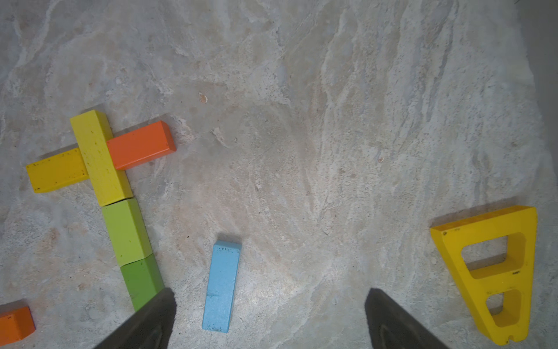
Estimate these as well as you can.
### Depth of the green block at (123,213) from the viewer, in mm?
205 millimeters

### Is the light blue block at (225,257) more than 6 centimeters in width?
No

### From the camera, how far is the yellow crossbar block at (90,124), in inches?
8.0 inches

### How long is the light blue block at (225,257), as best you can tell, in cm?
8.9 centimeters

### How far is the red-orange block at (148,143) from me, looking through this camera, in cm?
20.2 centimeters

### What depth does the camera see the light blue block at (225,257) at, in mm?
205 millimeters

